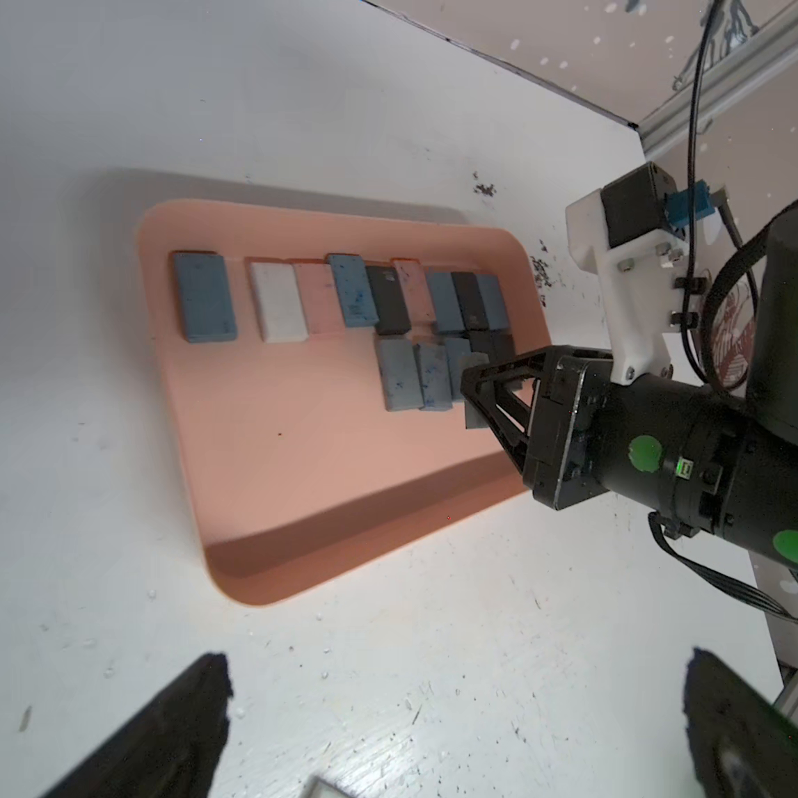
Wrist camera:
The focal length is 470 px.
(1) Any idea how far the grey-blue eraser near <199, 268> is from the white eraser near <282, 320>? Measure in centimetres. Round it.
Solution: Around 5 centimeters
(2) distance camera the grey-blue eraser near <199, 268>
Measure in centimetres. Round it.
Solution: Around 25 centimeters
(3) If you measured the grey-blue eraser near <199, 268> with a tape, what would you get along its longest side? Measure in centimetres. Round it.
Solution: Around 5 centimeters
